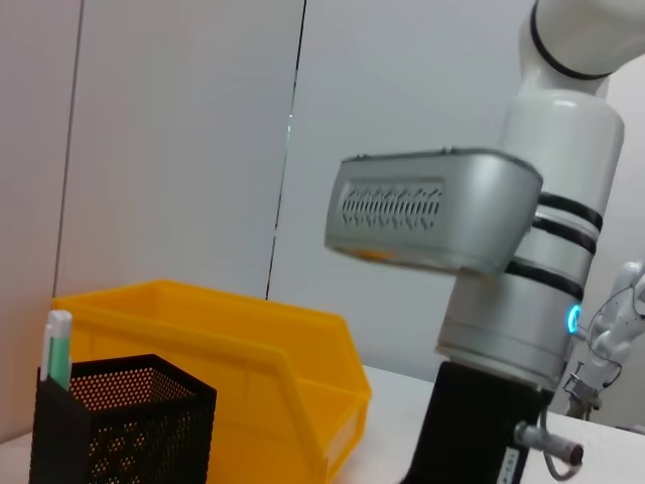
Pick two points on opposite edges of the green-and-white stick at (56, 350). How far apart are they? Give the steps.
True size ≈ 3.9 cm
Edge pixels: (54, 380), (61, 310)
Size in the image = √((61 − 54)² + (380 − 310)²) = 70 px
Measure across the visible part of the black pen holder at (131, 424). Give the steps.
True size ≈ 9.6 cm
Edge pixels: (34, 418), (214, 418)
Size in the image = 214 − 34 = 180 px
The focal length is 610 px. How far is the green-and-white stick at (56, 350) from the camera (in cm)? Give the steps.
Distance = focal length × true size ÷ size in the image = 610 × 3.9 ÷ 70 = 34.0 cm
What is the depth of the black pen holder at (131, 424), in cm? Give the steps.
Distance = focal length × true size ÷ size in the image = 610 × 9.6 ÷ 180 = 32.5 cm
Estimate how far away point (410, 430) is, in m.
0.61
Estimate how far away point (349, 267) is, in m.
0.85
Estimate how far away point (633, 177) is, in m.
2.26
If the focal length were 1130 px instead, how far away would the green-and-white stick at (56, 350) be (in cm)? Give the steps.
Distance = focal length × true size ÷ size in the image = 1130 × 3.9 ÷ 70 = 63.0 cm
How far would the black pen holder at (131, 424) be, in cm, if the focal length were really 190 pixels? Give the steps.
Distance = focal length × true size ÷ size in the image = 190 × 9.6 ÷ 180 = 10.1 cm
